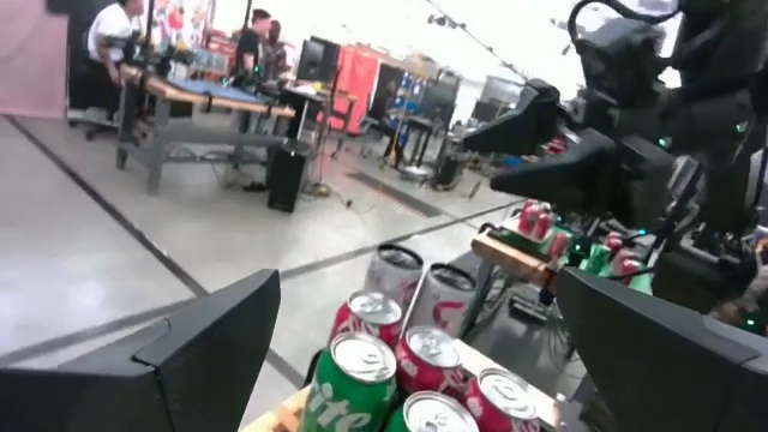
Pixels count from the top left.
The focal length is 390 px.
**Question:** As the camera sees it, are both 'the gripper isn't left of the white can at column 449, row 287' and 'the white can at column 449, row 287 isn't right of the gripper' true?
**Answer:** no

**Question:** When a scanner sweeps this picture from top to bottom, does it reach the green can at column 353, row 389 later than the white can at column 449, row 287?
**Answer:** yes

